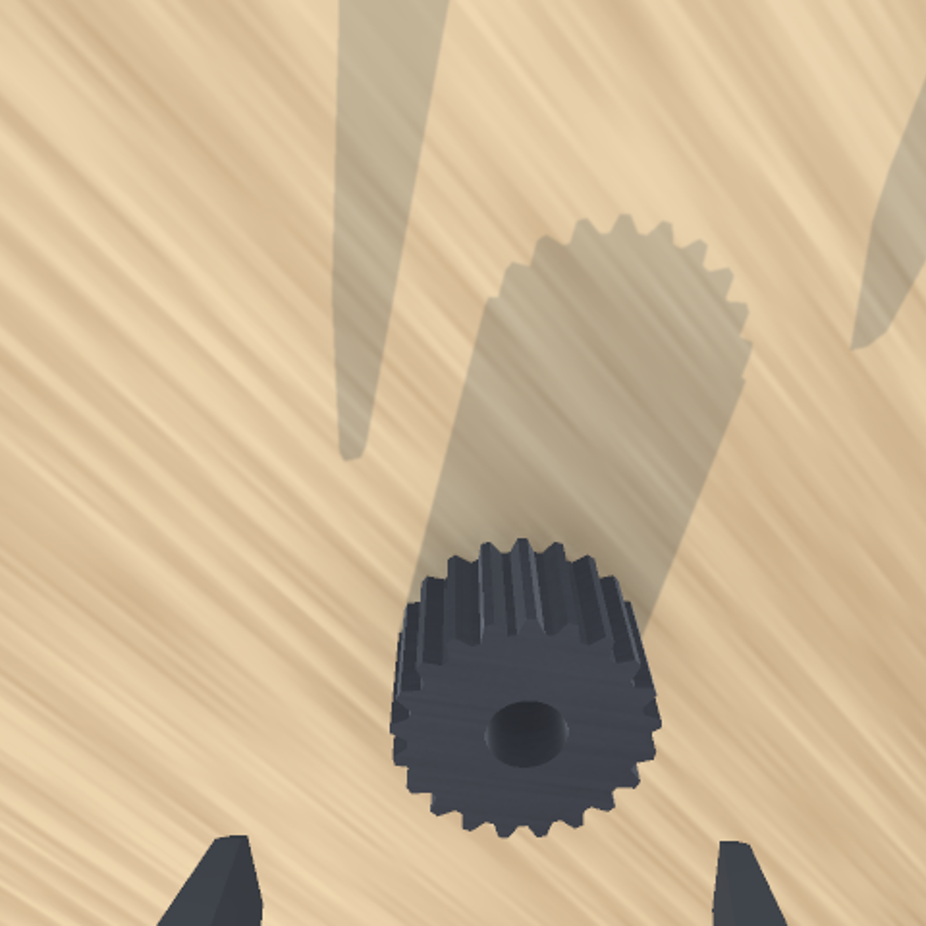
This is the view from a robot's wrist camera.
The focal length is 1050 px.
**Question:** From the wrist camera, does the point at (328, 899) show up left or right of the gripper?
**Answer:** left

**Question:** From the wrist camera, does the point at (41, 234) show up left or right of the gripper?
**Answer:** left

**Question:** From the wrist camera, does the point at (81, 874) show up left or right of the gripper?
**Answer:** left

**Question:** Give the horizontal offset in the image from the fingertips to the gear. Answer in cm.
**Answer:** 0.4 right

